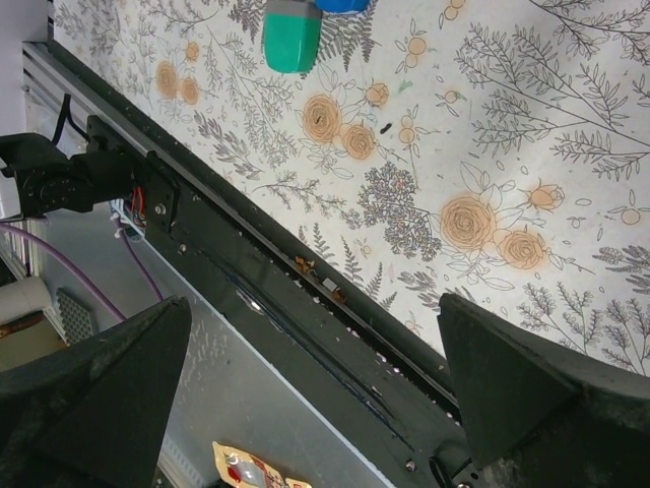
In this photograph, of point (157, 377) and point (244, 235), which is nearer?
point (157, 377)

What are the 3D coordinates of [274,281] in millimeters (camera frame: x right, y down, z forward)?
(-53, 39, 462)

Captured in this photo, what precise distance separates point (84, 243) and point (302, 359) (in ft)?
1.566

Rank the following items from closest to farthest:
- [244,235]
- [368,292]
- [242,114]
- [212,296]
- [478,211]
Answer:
[478,211]
[368,292]
[242,114]
[244,235]
[212,296]

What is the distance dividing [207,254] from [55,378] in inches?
17.68

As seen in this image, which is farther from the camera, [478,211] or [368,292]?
[368,292]

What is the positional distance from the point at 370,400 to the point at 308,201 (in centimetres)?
20.0

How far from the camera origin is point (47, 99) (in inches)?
26.16

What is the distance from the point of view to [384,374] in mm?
405

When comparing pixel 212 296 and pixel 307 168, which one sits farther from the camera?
pixel 212 296

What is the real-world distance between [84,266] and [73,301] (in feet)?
0.338

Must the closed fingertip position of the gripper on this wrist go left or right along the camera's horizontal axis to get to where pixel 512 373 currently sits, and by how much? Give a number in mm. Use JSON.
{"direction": "right", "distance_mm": 44}

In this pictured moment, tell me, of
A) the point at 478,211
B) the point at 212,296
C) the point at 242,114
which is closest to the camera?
the point at 478,211

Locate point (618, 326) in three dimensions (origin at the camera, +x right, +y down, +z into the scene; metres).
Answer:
(0.185, 0.052, 0.278)

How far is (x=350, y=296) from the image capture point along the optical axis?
1.389 ft

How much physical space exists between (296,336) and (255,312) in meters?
0.058

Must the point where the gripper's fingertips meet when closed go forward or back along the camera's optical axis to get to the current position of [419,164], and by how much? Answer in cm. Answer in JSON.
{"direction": "forward", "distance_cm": 17.9}

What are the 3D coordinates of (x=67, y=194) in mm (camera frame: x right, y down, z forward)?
(-284, -54, 476)

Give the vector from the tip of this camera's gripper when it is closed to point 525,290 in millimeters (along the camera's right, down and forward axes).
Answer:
(143, 12, 157)

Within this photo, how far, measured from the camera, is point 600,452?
0.065 meters

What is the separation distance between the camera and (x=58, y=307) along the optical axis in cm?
87.4

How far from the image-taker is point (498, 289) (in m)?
0.318

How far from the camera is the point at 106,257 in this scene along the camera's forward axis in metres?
0.689

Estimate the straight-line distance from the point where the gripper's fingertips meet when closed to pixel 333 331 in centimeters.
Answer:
28.7

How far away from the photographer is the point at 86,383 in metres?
0.082

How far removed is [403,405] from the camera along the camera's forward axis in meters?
0.400

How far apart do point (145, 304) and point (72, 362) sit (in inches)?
23.91
